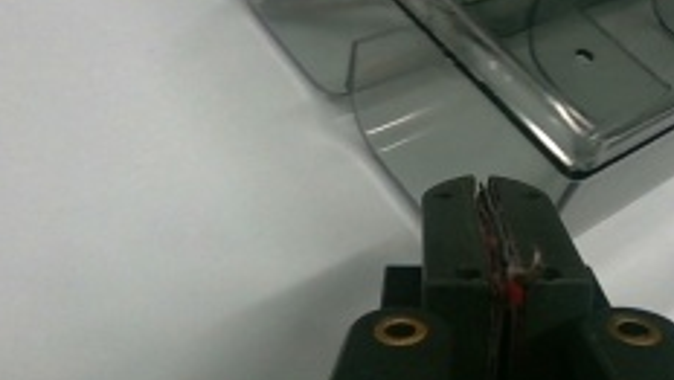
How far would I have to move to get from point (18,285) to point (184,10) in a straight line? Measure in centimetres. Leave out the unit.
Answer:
9.0
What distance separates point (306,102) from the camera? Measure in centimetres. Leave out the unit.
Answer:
16.8
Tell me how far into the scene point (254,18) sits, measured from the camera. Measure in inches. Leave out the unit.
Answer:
7.3
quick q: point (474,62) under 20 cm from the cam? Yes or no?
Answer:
Yes
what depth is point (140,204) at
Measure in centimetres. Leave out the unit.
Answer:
14.5
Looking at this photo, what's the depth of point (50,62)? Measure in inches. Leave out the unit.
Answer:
6.6
